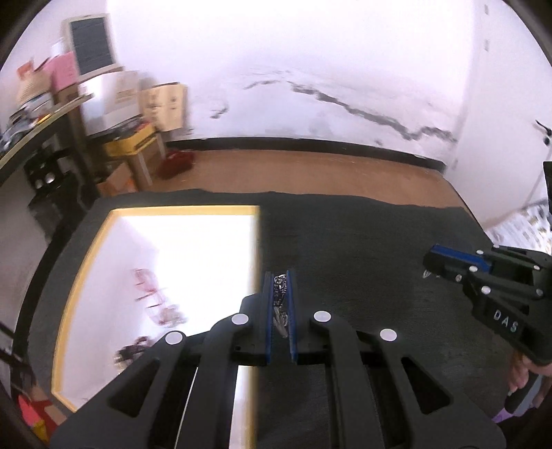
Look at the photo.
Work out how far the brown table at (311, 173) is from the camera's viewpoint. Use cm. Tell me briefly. Measured from the camera, the brown table at (311, 173) is 136.4 centimeters away.
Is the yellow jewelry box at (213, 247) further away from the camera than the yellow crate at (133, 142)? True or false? false
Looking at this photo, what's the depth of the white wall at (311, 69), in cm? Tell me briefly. The estimated depth of the white wall at (311, 69) from the camera is 112.6 centimeters.
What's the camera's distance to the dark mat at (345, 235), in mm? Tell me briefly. In camera coordinates, the dark mat at (345, 235) has a depth of 394 millimeters.
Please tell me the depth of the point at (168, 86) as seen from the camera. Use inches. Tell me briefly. The depth of the point at (168, 86) is 41.4 inches.
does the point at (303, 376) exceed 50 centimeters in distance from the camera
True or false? false
